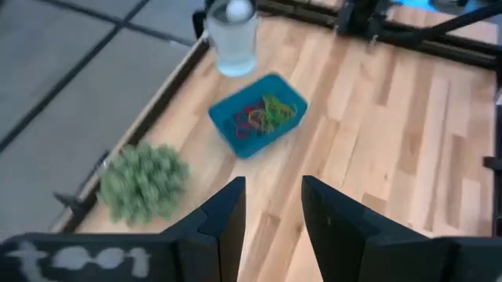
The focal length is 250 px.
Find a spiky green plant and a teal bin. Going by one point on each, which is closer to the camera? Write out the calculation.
Spiky green plant: at (145, 175), depth ~ 40.2 cm
Teal bin: at (223, 117), depth ~ 58.7 cm
Depths: 40.2 < 58.7
Answer: spiky green plant
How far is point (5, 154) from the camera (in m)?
1.573
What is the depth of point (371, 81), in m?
0.642
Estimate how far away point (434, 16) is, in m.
0.733
